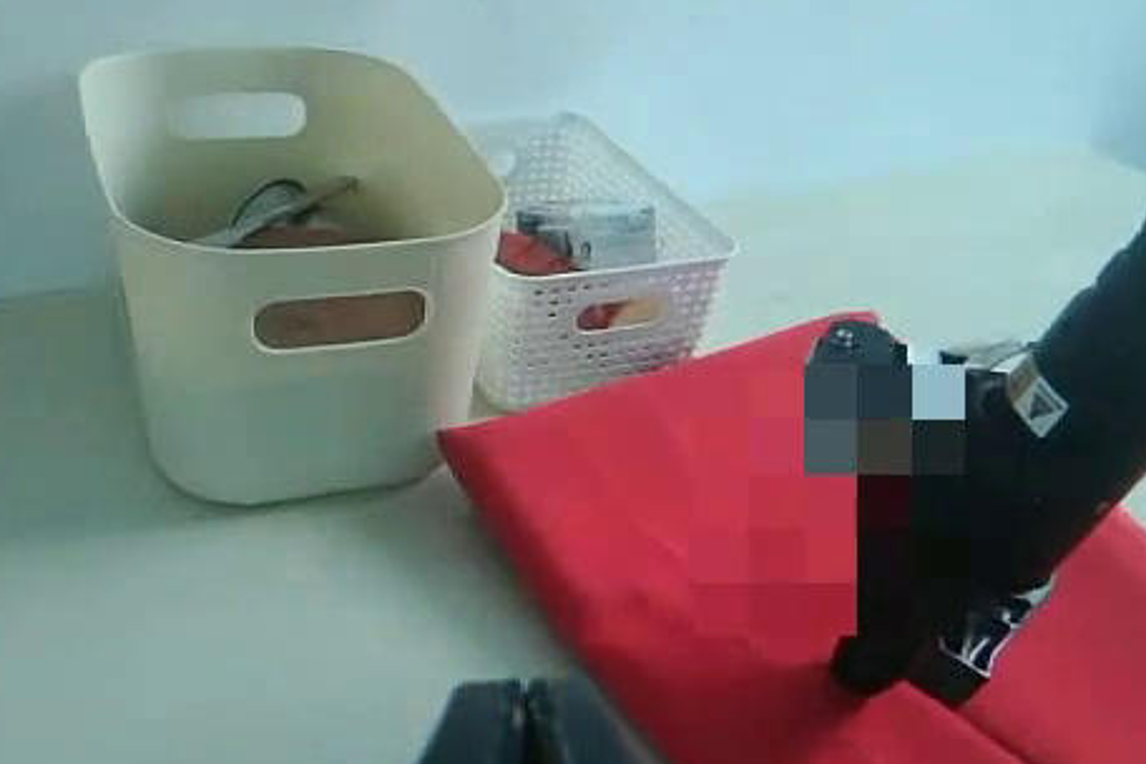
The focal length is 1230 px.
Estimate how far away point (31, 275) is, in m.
0.732
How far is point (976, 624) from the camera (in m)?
0.466
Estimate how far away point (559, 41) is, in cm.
80.4
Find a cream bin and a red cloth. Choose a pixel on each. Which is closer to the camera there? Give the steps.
Cream bin: pixel (280, 375), depth ≈ 54.4 cm
Red cloth: pixel (679, 526), depth ≈ 60.0 cm
Depths: 54.4 < 60.0
Closer to the camera: cream bin
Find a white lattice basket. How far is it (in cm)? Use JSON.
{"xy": [604, 322], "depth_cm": 66.9}
